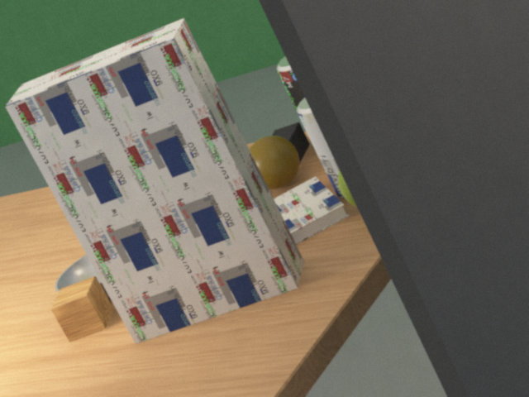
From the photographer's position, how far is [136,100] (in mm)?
1669

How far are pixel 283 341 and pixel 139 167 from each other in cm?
24.0

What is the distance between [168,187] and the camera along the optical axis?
1.707 metres

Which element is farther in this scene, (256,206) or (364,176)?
(256,206)

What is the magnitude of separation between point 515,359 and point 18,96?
1.986ft

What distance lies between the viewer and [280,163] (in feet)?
6.527

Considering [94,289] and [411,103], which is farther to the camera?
[94,289]

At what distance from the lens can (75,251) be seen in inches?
85.01

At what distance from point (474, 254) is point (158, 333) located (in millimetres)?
497

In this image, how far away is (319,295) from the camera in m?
1.698

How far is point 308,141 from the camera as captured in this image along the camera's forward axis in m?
2.121

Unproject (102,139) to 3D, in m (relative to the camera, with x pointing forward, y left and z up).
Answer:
(1.694, 0.169, 0.062)

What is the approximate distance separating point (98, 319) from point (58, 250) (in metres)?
0.343

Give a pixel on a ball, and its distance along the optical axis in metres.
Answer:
[275,160], 1.988 metres

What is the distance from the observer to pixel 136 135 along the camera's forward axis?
1.686m

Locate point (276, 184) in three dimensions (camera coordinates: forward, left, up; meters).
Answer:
(2.002, -0.015, 0.018)

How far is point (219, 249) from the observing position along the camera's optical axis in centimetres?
173.0

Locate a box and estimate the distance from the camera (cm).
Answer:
(158, 183), 170.7 cm

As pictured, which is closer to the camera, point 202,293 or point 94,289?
point 202,293
